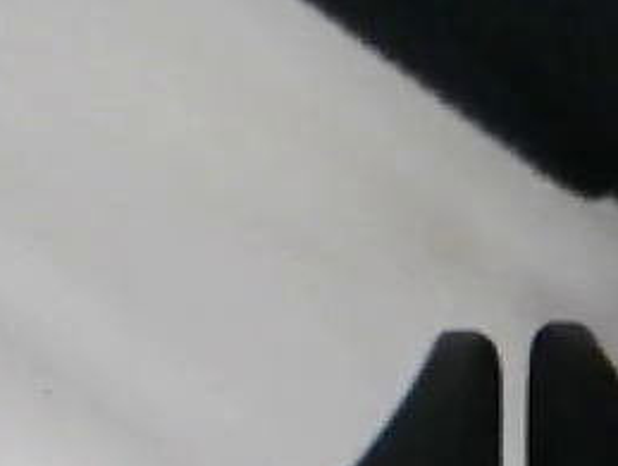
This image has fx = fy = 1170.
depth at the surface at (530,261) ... 0.151 m
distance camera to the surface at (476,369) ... 0.105 m
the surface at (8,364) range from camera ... 0.180 m
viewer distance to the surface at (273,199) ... 0.158 m
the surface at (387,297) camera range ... 0.159 m
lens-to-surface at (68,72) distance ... 0.160 m
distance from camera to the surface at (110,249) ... 0.168 m
